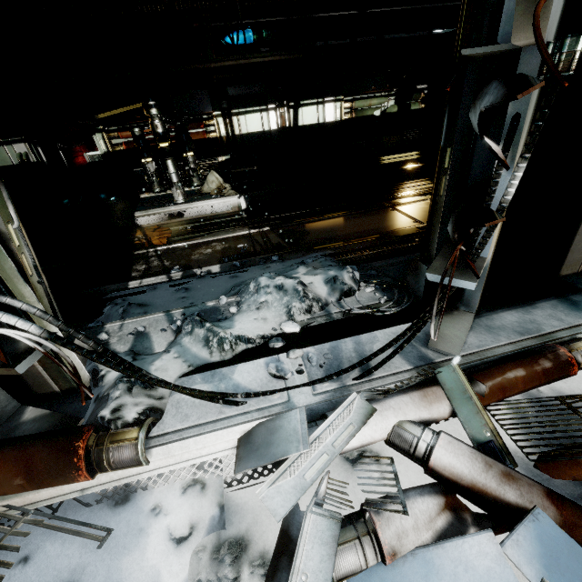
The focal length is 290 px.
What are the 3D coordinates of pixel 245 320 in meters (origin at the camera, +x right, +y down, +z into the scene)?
(-0.48, 0.31, 3.08)

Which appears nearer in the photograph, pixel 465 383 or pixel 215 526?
pixel 215 526

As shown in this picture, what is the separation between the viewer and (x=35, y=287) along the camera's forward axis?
2266 mm

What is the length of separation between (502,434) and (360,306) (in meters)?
1.58

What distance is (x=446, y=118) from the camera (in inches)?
92.8

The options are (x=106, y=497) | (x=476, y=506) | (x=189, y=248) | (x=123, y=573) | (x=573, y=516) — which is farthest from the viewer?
(x=189, y=248)

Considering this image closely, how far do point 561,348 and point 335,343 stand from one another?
1.81 meters

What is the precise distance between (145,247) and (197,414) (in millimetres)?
5421

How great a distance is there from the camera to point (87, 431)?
2.00m

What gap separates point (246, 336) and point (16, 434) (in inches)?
72.7

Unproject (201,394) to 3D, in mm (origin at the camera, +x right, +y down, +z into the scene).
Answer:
(-668, 770, 2170)

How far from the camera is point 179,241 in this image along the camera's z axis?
6.73 meters

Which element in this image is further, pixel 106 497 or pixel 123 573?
pixel 106 497

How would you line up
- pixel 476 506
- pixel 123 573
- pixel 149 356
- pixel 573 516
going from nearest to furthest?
pixel 573 516 → pixel 123 573 → pixel 476 506 → pixel 149 356

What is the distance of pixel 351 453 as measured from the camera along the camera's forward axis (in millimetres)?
2111

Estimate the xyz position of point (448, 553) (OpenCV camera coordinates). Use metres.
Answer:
(0.80, 1.32, 1.47)

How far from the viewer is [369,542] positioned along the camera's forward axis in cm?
153

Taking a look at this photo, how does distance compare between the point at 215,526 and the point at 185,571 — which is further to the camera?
the point at 215,526

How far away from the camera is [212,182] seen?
8.90 meters

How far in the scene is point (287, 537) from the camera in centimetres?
158

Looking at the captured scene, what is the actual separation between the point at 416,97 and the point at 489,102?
10.3 m

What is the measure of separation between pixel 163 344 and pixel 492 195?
307cm

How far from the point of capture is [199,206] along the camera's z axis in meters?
8.06
